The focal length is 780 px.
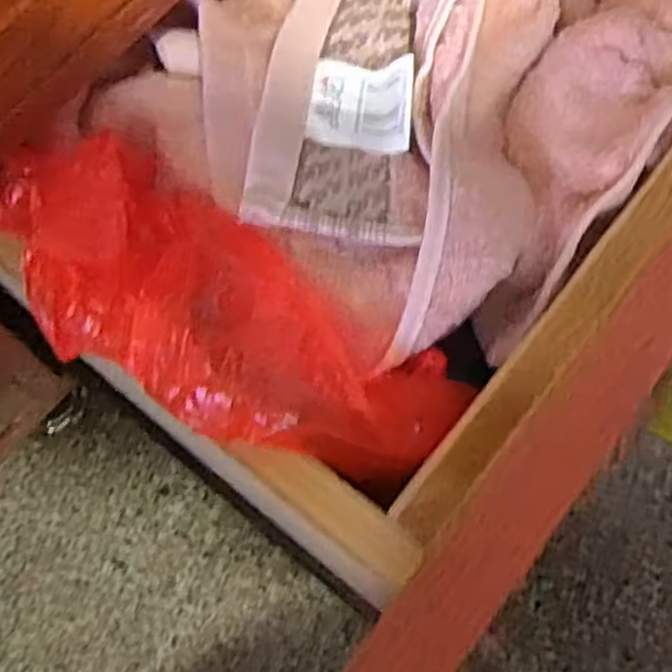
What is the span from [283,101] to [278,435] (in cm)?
12.6

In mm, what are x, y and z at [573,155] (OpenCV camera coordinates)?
(87, -67, 289)

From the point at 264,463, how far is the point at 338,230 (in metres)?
0.079

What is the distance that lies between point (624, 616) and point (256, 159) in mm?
420

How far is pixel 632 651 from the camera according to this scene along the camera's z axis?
0.518 m

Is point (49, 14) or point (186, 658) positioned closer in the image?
point (49, 14)

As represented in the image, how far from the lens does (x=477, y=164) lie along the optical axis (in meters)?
0.277

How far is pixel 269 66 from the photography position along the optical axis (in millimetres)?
292

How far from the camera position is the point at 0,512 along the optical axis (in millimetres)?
555

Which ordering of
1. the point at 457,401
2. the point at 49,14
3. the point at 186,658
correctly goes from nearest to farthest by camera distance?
the point at 49,14
the point at 457,401
the point at 186,658

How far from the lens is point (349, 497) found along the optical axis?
0.246 meters

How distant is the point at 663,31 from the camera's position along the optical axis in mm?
313

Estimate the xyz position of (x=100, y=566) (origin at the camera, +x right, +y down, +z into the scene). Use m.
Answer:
(-0.163, 0.160, 0.541)

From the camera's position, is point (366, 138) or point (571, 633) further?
point (571, 633)

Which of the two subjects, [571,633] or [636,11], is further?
[571,633]

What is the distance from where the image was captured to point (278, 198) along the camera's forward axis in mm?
257

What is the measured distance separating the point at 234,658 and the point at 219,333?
357 millimetres

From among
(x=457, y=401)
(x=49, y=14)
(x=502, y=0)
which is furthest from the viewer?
(x=502, y=0)

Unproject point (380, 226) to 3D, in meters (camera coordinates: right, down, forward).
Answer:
(0.015, -0.036, 0.259)

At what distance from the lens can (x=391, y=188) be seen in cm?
26.8

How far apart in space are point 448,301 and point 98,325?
0.110 m

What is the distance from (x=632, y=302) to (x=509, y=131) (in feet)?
0.282

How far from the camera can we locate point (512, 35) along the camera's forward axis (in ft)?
1.014
